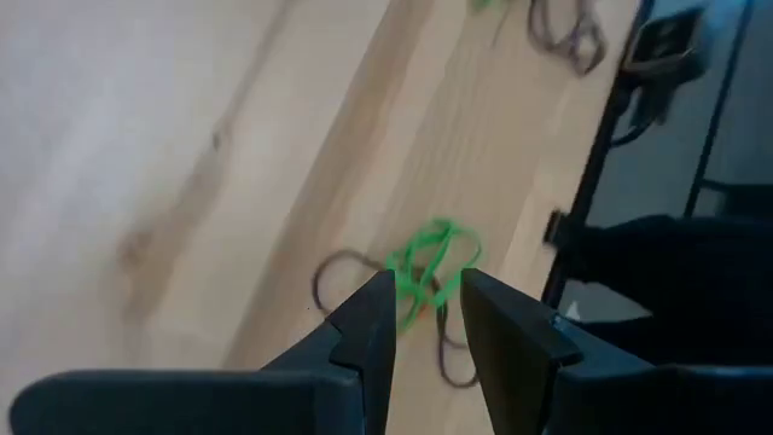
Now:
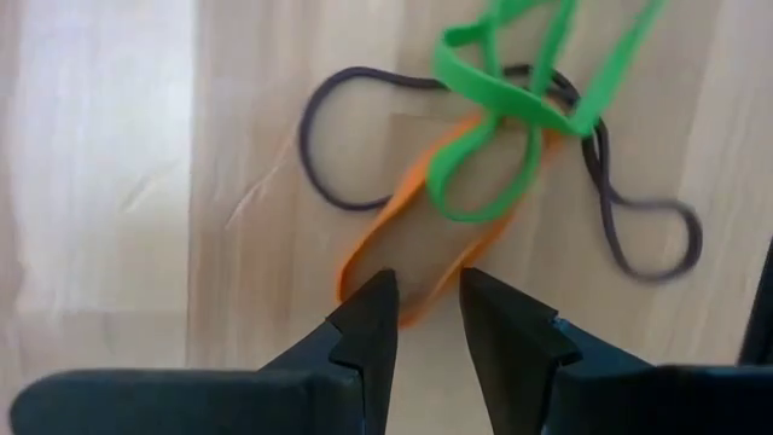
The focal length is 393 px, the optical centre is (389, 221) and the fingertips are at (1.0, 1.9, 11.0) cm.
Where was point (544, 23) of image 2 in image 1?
[434, 252]
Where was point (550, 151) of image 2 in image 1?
[423, 310]
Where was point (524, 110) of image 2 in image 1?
[414, 291]
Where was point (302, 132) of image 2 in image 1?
[315, 278]
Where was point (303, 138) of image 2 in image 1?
[316, 281]
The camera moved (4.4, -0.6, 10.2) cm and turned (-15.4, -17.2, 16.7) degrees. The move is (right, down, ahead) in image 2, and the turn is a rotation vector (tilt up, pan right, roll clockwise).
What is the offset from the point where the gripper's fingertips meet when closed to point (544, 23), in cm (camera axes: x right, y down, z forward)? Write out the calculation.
Same point in image 1: (434, 252)
Lens distortion: small
Corrected for the turn = (434, 252) rotated by (15.4, 17.2, -16.7) degrees = (555, 109)
Shift in y = 109 - 23 = 86 px
Pixels from centre = 109 - 221 = -112 px
Depth = (focal length * move down - pixels from centre * move ahead) / shift = (393 * (-0.6) - (-112) * 10.2) / 86 = (-235.8 - (-1142.4)) / 86 = 906.6 / 86 = 10.5 cm
Right of the camera = (x - centre x) * depth / focal length = (544 - 389) * 10.5 / 393 = 4.1 cm
Down from the camera = (y - centre y) * depth / focal length = (23 - 221) * 10.5 / 393 = -5.3 cm
From the fingertips = (right, down, depth) - fingertips = (4.1, -5.3, 10.5) - (1.0, 1.9, 11.0) = (3.1, -7.2, -0.5) cm
Between the fingers? no
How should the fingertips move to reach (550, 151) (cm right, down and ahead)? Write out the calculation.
Same point in image 1: (423, 310)
Lens distortion: small
Corrected for the turn = (423, 310) rotated by (15.4, 17.2, -16.7) degrees = (556, 174)
Shift in y = 174 - 151 = 23 px
Pixels from centre = 174 - 221 = -47 px
Depth = (focal length * move down - pixels from centre * move ahead) / shift = (393 * (-0.6) - (-47) * 10.2) / 23 = (-235.8 - (-479.4)) / 23 = 243.6 / 23 = 10.6 cm
Right of the camera = (x - centre x) * depth / focal length = (550 - 389) * 10.6 / 393 = 4.3 cm
Down from the camera = (y - centre y) * depth / focal length = (151 - 221) * 10.6 / 393 = -1.9 cm
From the fingertips = (right, down, depth) - fingertips = (4.3, -1.9, 10.6) - (1.0, 1.9, 11.0) = (3.3, -3.8, -0.4) cm
Between the fingers? no
